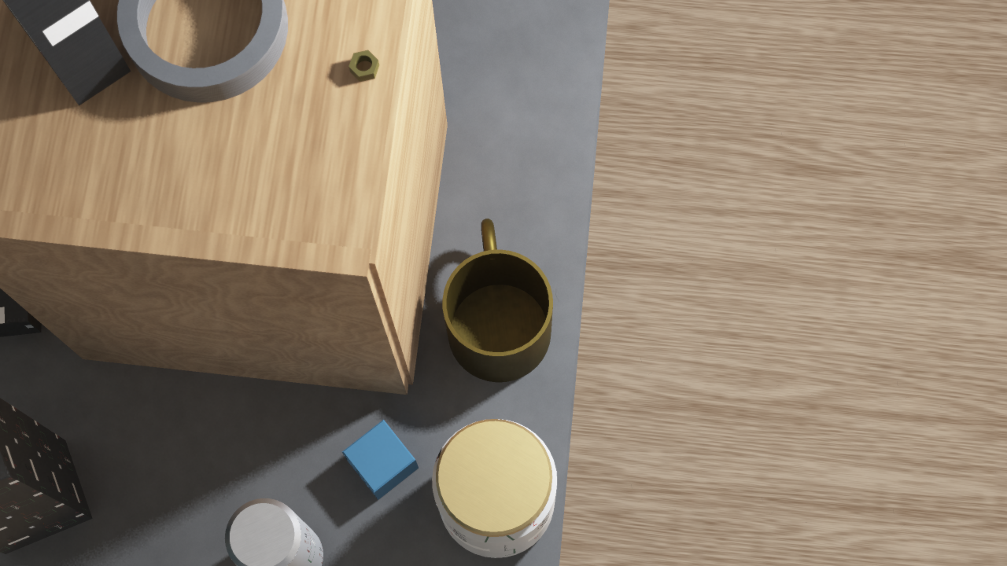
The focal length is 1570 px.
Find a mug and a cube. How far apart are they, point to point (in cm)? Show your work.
Mug: pixel (498, 312), depth: about 126.4 cm
Cube: pixel (381, 459), depth: about 119.6 cm
Offset in the image plane: about 14.2 cm
Depth offset = 126.4 - 119.6 = 6.8 cm
Distance = sqrt(offset in the image plane^2 + depth offset^2) = sqrt(14.2^2 + 6.8^2) = 15.7 cm
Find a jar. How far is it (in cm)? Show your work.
Pixel: (495, 487)
Edge pixels: (433, 488), (555, 488)
Size in the image = 555 - 433 = 122 px
Physical size: about 8.6 cm
Distance = focal length * physical size / size in the image = 1570 * 8.6 / 122 = 110.7 cm
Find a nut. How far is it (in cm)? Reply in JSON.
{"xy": [360, 58], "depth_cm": 96.4}
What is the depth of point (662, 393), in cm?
202.9
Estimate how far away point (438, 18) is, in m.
1.341
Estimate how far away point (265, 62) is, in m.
0.953
